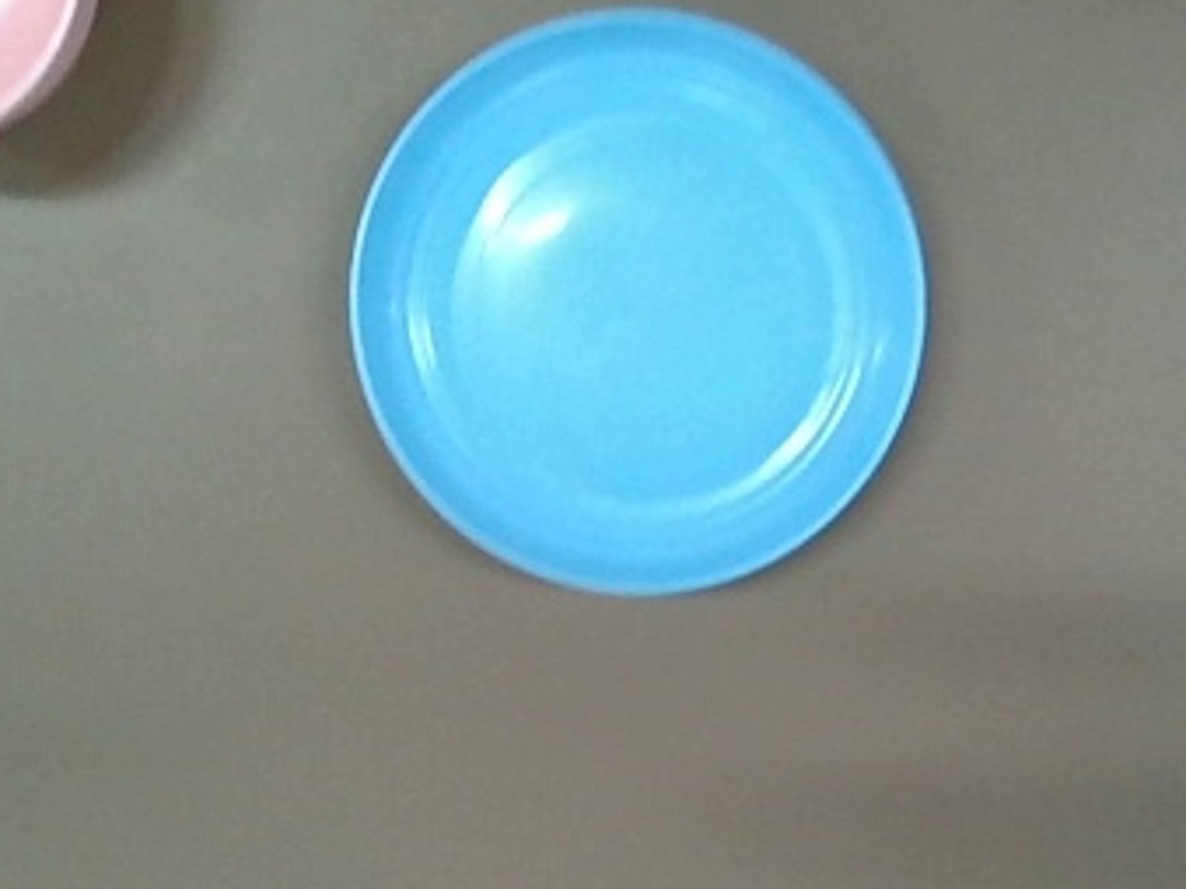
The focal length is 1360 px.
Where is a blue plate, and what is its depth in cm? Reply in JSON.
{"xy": [638, 250], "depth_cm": 48.3}
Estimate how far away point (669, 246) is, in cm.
48.3
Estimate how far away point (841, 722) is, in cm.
52.0
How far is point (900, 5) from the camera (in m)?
0.478
